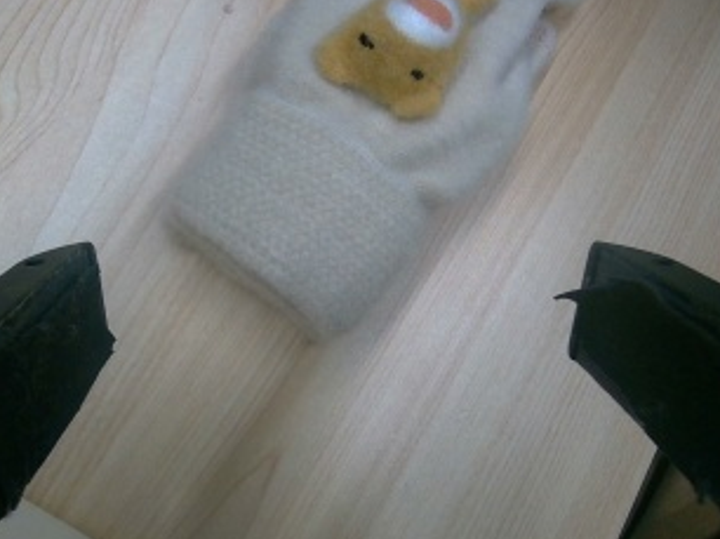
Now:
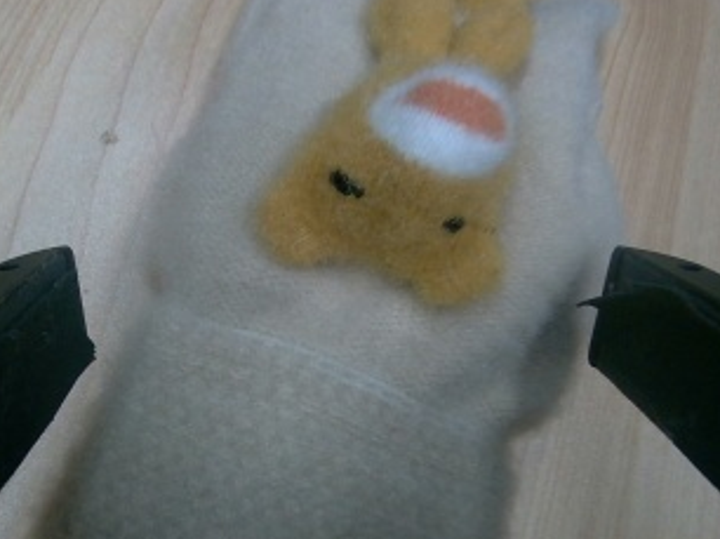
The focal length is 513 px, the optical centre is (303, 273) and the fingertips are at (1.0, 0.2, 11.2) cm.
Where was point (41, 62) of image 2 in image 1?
out of view
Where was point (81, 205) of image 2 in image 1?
[204, 48]
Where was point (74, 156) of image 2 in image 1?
[205, 15]
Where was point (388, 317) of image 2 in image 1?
[374, 119]
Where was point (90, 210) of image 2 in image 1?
[210, 51]
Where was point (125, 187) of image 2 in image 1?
[234, 41]
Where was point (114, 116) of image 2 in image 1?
out of view
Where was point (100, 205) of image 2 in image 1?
[216, 49]
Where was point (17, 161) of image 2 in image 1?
[170, 11]
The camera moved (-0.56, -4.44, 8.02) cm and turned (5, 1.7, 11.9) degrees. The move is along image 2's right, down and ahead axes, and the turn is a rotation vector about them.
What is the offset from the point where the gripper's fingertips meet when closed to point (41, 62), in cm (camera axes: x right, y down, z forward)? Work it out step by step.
Match in image 1: out of view, so can't triangulate
Depth by eye ≈ 13.7 cm
Right of the camera = (x − centre x) × depth / focal length = (41 − 303) × 13.7 / 513 = -7.0 cm
Down from the camera = (y − centre y) × depth / focal length = (62 − 273) × 13.7 / 513 = -5.6 cm
From the fingertips = (right, down, depth) − fingertips = (-7.0, -5.6, 13.7) − (1.0, 0.2, 11.2) = (-8.0, -5.8, 2.5) cm
Is that point where the fingertips would close? no
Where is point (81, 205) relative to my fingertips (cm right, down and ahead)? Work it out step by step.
Match in image 1: (204, 48)
Lens distortion: small
With the camera's turn undone = (204, 48) rotated by (-5, -1.7, -11.9) degrees = (153, 124)
Disparity in y = 124 − 205 = -81 px
Pixels from centre = 124 − 273 = -149 px
Depth = (focal length × move down − pixels from centre × move ahead) / disparity = (513 × (-4.44) − (-149) × 8.02) / (-81) = (-2277.72 − (-1194.98)) / (-81) = -1082.74 / (-81) = 13.4 cm
Right of the camera = (x − centre x) × depth / focal length = (81 − 303) × 13.4 / 513 = -5.8 cm
Down from the camera = (y − centre y) × depth / focal length = (205 − 273) × 13.4 / 513 = -1.8 cm
From the fingertips = (right, down, depth) − fingertips = (-5.8, -1.8, 13.4) − (1.0, 0.2, 11.2) = (-6.8, -2.0, 2.2) cm
Is that point where the fingertips would close? no
